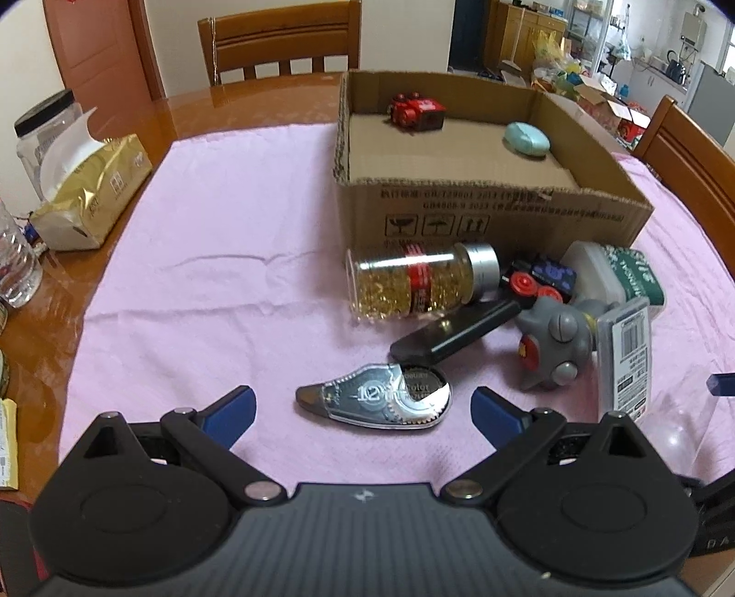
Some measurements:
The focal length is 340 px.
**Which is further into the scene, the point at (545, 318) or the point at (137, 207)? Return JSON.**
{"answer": "point at (137, 207)"}

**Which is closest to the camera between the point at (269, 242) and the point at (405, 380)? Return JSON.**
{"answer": "point at (405, 380)"}

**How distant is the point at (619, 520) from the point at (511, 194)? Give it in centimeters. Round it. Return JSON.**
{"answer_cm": 19}

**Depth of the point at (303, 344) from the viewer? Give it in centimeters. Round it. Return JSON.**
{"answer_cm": 21}

